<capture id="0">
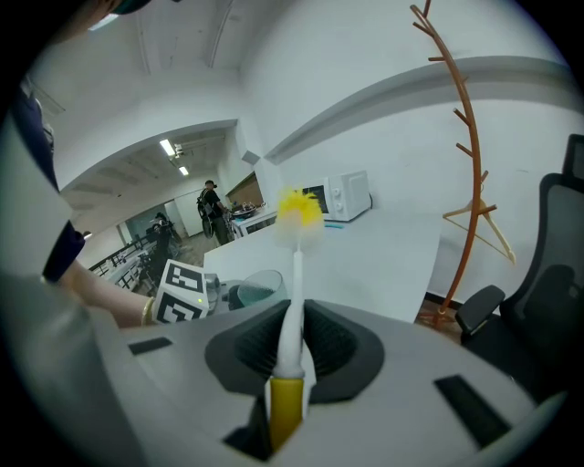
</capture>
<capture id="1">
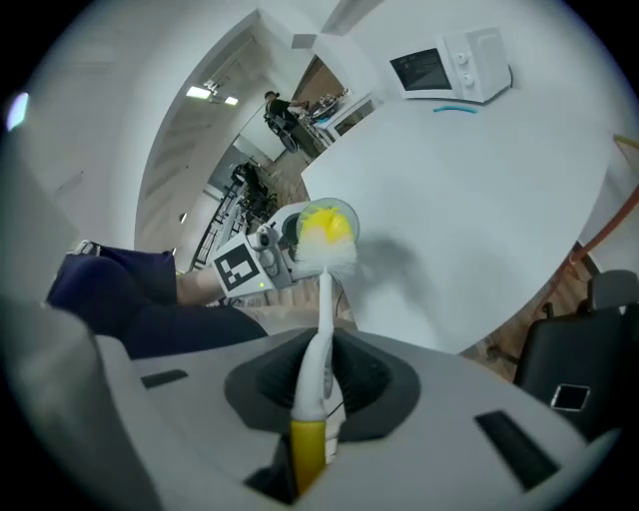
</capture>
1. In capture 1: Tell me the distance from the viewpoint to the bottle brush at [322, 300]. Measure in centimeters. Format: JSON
{"answer_cm": 10.4}
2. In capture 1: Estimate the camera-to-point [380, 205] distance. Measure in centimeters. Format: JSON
{"answer_cm": 37.0}
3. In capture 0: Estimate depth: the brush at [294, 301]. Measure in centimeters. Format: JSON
{"answer_cm": 8.4}
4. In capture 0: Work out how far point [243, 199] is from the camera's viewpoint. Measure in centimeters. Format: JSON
{"answer_cm": 394.8}
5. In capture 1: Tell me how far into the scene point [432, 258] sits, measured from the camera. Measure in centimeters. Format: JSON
{"answer_cm": 24.1}
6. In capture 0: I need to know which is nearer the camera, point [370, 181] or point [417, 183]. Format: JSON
{"answer": "point [417, 183]"}
